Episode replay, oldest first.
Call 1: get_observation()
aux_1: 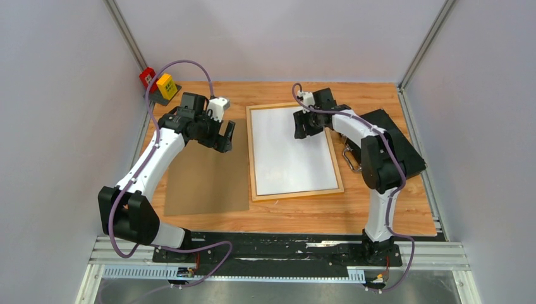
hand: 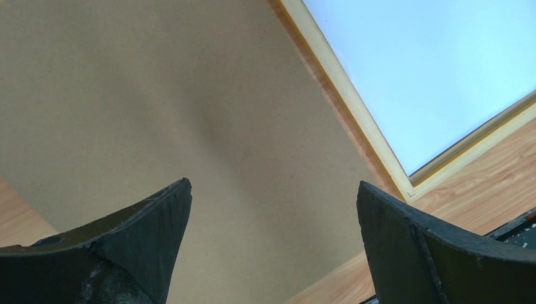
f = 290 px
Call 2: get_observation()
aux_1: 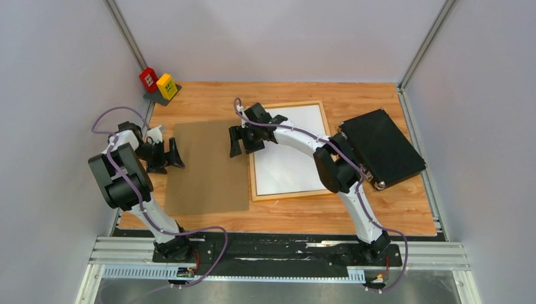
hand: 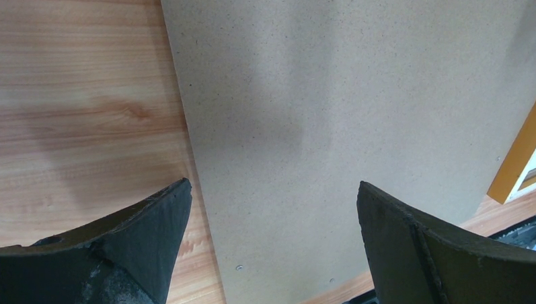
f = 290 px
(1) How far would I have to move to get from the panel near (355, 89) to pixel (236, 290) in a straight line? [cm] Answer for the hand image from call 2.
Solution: 17.3 centimeters
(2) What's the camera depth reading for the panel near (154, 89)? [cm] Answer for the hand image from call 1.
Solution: 28.2 centimeters
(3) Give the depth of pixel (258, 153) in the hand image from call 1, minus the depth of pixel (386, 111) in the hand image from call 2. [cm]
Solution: 11.7 centimeters
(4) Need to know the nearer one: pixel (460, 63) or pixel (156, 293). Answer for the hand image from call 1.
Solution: Pixel (156, 293)
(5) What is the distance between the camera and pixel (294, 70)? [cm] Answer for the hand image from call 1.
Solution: 28.8 centimeters
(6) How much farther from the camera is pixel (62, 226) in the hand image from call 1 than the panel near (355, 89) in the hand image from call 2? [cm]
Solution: 14.0 centimeters
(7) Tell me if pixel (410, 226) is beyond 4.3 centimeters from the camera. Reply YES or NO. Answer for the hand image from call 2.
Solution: YES
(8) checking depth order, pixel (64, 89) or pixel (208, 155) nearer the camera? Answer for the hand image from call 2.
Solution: Pixel (64, 89)
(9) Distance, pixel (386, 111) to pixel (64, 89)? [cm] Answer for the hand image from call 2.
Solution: 17.2 centimeters
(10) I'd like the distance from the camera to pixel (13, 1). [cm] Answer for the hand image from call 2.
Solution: 9.4 centimeters
